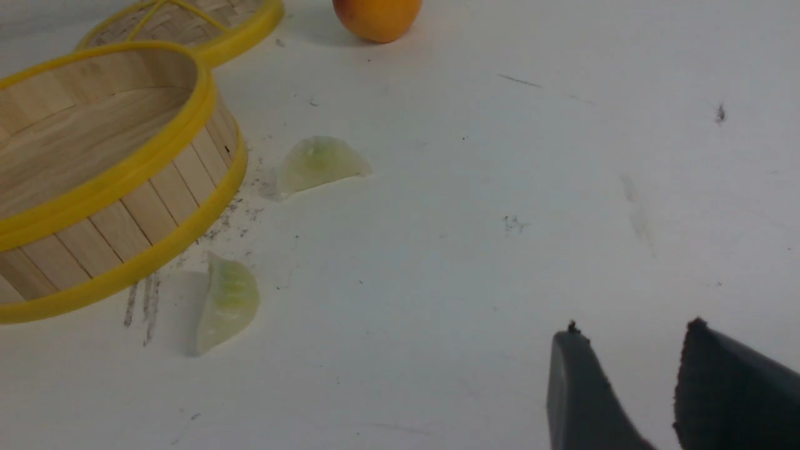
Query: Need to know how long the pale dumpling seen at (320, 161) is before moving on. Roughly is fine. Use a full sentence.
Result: At its longest, the pale dumpling seen at (320, 161) measures roughly 2 inches.
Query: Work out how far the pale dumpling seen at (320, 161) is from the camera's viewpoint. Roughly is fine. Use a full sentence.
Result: In camera coordinates, the pale dumpling seen at (320, 161) has a depth of 14 inches.
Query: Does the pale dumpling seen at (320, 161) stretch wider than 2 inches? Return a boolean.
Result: false
